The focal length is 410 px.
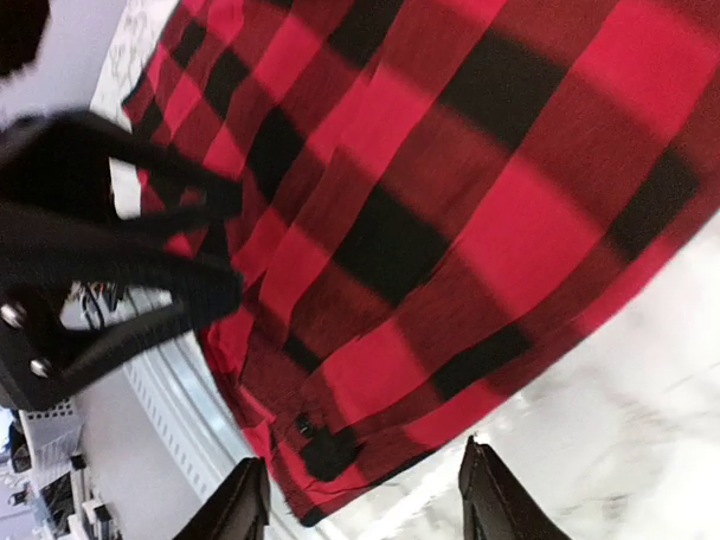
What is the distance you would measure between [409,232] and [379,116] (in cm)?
5.1

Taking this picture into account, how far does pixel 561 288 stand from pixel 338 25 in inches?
6.29

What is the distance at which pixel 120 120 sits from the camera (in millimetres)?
350

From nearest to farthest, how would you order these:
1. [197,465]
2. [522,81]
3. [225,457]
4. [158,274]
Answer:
[158,274], [522,81], [225,457], [197,465]

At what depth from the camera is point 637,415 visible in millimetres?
115

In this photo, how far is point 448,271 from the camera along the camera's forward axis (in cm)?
14.1

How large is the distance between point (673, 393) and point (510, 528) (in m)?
0.093

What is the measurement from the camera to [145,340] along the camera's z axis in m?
0.106

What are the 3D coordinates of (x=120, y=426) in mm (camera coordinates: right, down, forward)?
(-276, 182, 392)

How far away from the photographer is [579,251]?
117 mm

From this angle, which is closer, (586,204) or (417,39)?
(586,204)

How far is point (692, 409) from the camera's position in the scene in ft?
0.338

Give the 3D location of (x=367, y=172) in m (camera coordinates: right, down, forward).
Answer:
(0.003, -0.039, 0.160)

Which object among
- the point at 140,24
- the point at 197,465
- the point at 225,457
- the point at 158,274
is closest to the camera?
the point at 158,274

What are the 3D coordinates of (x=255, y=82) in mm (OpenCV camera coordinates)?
(-61, -109, 216)

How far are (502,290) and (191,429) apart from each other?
0.264 metres

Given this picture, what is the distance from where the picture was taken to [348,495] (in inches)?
7.03

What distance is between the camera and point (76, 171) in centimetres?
12.6

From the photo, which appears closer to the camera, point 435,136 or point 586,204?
point 586,204

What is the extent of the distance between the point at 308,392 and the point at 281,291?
0.047 meters

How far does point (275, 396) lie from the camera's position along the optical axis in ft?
0.623

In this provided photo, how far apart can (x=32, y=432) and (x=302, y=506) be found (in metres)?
0.491

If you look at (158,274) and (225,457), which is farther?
(225,457)
